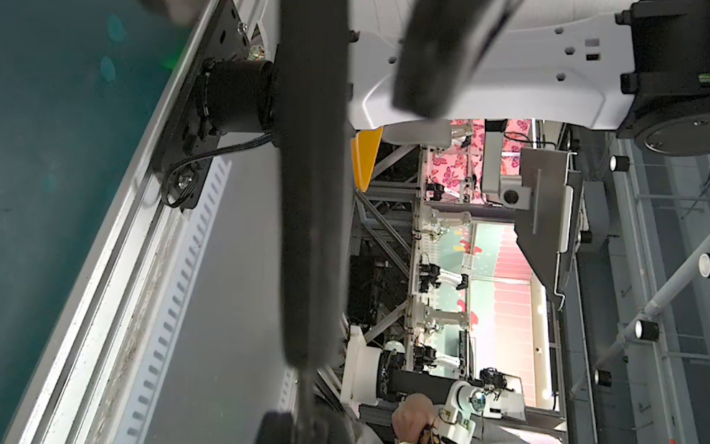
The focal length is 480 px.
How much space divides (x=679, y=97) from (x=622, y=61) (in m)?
0.039

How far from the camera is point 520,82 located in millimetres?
351

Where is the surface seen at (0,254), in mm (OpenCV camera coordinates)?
(-190, 16, 243)

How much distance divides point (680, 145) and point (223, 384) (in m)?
0.464

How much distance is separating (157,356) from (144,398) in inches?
1.21

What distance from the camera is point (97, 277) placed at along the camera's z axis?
31.8 centimetres

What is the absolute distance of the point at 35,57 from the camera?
9.77 inches

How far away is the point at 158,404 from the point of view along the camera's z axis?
1.342 ft

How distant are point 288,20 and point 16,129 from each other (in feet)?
0.825

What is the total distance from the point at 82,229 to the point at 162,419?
194mm

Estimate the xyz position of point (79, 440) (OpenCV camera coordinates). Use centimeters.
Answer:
(-18.4, 13.5, 31.8)

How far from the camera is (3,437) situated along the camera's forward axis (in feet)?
0.853

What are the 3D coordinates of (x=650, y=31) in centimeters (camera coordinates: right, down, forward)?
(19.4, -12.0, 33.1)

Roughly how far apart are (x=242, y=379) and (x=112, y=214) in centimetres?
31.7

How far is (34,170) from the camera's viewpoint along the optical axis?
25.6cm

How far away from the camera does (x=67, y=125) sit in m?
0.278

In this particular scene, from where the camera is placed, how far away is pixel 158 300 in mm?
389

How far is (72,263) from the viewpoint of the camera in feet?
0.967
